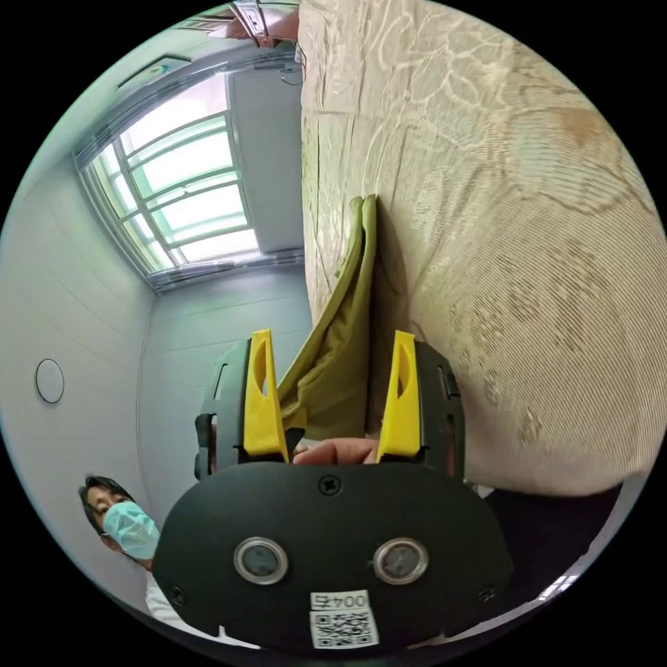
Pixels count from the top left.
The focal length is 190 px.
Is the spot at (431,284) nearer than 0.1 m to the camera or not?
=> No
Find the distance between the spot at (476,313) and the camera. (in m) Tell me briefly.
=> Looks like 0.11 m.
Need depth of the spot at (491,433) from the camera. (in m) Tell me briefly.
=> 0.09 m.
